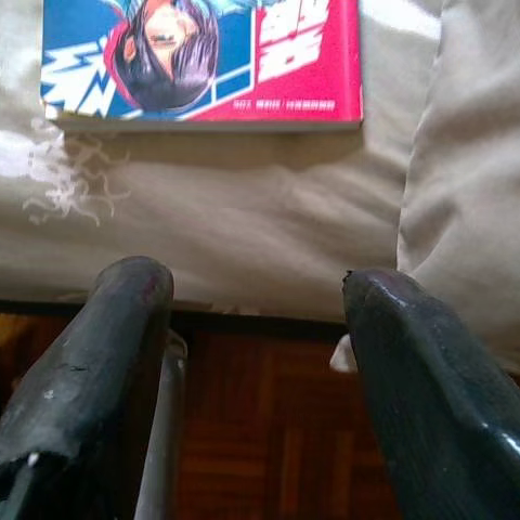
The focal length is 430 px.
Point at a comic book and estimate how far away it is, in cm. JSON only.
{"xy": [130, 64], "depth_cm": 20.4}
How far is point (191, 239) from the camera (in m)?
0.228
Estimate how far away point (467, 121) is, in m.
0.161
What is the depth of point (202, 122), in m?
0.205
